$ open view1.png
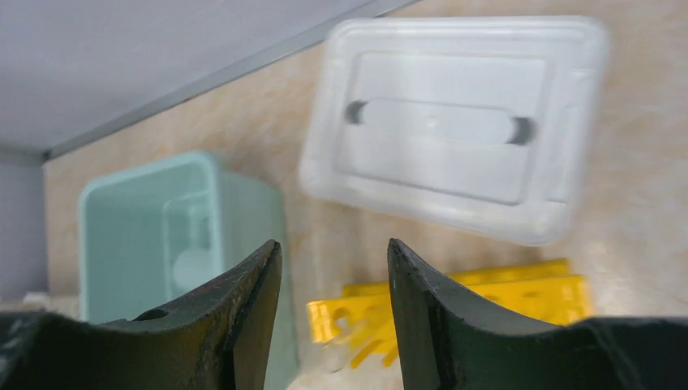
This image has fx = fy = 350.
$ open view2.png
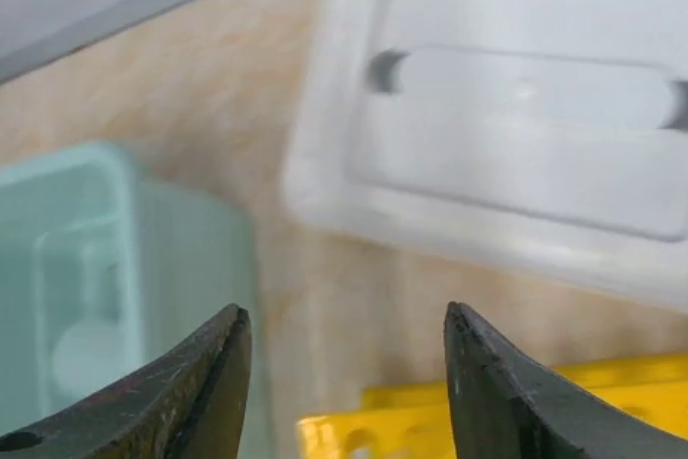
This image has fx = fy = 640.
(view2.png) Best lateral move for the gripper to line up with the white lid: right.
